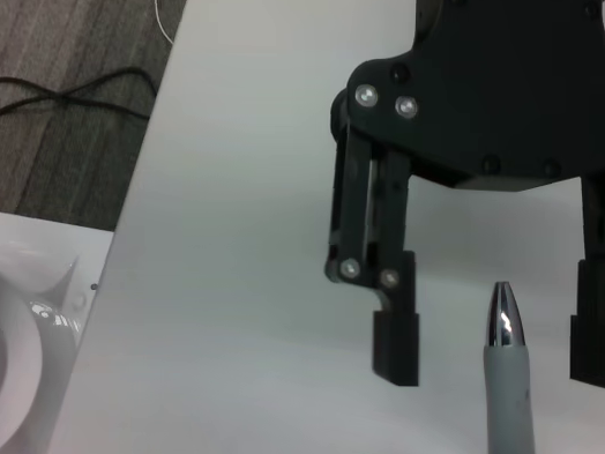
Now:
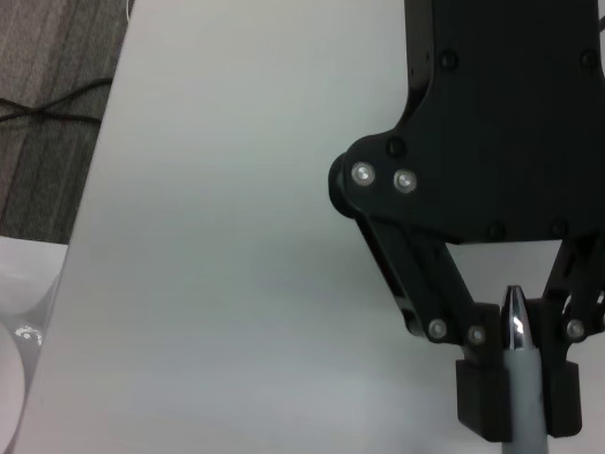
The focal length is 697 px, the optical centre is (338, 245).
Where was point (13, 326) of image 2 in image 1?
[32, 304]
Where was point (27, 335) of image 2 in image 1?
[45, 314]
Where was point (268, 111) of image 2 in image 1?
[315, 98]
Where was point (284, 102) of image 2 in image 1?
[331, 89]
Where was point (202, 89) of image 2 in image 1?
[252, 73]
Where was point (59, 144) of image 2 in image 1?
[82, 130]
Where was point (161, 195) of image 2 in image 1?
[208, 174]
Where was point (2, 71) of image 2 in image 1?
[29, 54]
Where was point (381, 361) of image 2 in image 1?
hidden
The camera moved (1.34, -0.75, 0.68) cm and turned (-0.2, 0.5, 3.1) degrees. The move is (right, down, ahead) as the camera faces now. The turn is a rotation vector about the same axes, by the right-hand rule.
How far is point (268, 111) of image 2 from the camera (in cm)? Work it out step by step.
Match in image 1: (315, 98)
Lens distortion: small
Without the rotation = (315, 98) rotated by (0.2, -0.5, -3.1) degrees = (301, 97)
Disparity in x = 301 − 268 = 33 px
Pixels from centre = 301 − 338 = -37 px
Depth = (focal length × move right − pixels from centre × move ahead) / disparity = (697 × 1.34 − (-37) × 0.68) / 33 = (933.98 − (-25.16)) / 33 = 959.14 / 33 = 29.1 cm
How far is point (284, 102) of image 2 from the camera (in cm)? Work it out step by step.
Match in image 1: (331, 89)
Lens distortion: small
Without the rotation = (331, 89) rotated by (0.2, -0.5, -3.1) degrees = (316, 87)
Disparity in x = 316 − 284 = 32 px
Pixels from centre = 316 − 338 = -22 px
Depth = (focal length × move right − pixels from centre × move ahead) / disparity = (697 × 1.34 − (-22) × 0.68) / 32 = (933.98 − (-14.96)) / 32 = 948.94 / 32 = 29.7 cm
